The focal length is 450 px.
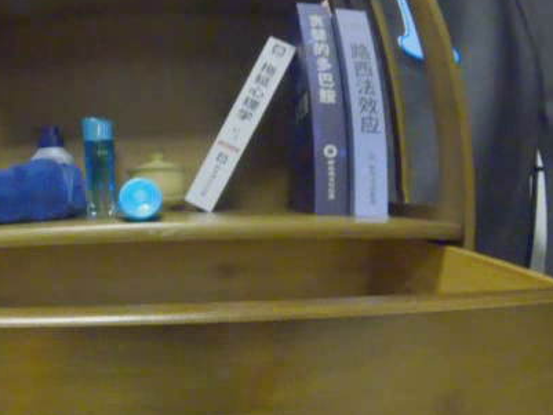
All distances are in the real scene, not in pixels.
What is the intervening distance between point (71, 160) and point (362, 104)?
1.283 ft

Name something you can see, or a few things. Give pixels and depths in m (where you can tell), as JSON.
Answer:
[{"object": "wooden drawer", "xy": [146, 388], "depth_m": 0.130}, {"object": "rolled blue towel", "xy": [0, 195], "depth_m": 0.366}, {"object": "blue bottle", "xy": [98, 166], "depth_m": 0.563}, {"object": "small beige pot", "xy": [162, 178]}, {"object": "countertop", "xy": [339, 229], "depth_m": 0.352}]

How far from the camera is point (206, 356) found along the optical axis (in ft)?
0.445

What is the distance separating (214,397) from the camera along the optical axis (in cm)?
13.6

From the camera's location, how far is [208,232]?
320mm

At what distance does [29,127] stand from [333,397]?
64.1 cm

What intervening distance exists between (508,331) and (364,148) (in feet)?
0.999

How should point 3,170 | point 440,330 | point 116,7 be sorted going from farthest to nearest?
1. point 116,7
2. point 3,170
3. point 440,330

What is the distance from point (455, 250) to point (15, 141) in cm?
60.6

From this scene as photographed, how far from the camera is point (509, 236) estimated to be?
3.283 feet

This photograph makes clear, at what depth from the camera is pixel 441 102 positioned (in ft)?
1.320

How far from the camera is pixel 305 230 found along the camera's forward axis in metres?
0.340

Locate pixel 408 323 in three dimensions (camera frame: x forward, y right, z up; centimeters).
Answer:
(15.7, 5.1, -4.5)

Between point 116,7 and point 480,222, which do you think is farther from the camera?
point 480,222

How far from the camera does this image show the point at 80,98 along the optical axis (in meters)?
0.634

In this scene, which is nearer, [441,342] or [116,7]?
[441,342]

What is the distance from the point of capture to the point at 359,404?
152mm

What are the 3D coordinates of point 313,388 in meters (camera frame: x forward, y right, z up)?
(0.146, 0.016, -0.070)
